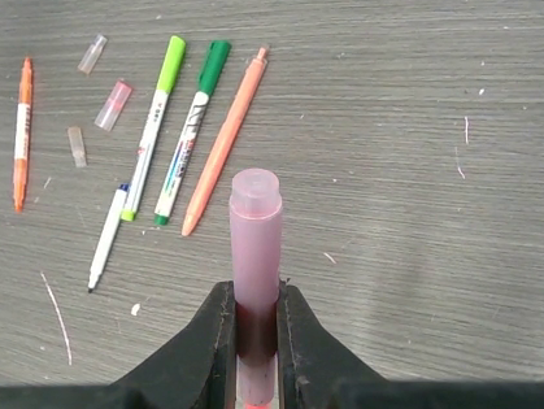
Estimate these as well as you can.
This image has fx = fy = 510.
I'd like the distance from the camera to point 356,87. 34.1 cm
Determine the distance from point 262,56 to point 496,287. 21.5 cm
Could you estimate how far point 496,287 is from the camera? 29.1 cm
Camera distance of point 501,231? 29.5 cm
